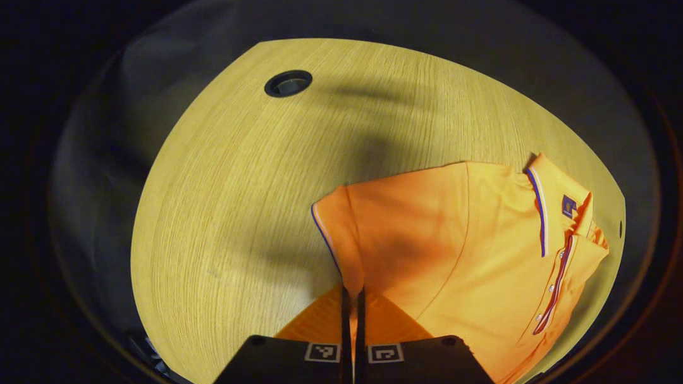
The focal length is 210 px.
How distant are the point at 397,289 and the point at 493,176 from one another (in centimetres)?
15.3

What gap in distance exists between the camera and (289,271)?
0.494 feet

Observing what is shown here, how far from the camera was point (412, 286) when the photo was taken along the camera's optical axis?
138 mm

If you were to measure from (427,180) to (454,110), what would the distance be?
110 mm

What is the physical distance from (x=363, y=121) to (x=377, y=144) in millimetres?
32

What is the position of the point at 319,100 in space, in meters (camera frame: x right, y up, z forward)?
(-0.025, 0.112, 0.198)

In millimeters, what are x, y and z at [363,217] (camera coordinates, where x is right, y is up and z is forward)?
(17, -23, 159)

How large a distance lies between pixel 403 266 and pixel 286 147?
0.515 ft

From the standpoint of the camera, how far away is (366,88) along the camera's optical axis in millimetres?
201

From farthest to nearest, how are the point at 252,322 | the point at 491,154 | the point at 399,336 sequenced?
1. the point at 491,154
2. the point at 252,322
3. the point at 399,336

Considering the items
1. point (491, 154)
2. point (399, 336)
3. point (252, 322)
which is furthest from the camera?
point (491, 154)

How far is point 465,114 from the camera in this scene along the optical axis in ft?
0.602

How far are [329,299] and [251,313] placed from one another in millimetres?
88

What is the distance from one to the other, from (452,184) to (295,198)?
13.9 cm

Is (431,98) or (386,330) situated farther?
(431,98)

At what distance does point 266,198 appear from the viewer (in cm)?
17.0

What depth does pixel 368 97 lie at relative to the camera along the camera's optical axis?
0.644ft

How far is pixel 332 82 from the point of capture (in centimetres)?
20.6

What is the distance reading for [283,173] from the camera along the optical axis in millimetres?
176

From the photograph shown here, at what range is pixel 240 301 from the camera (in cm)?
14.3

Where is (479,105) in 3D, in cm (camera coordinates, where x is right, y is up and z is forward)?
(16.7, 12.7, 18.7)

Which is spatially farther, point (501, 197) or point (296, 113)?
point (296, 113)
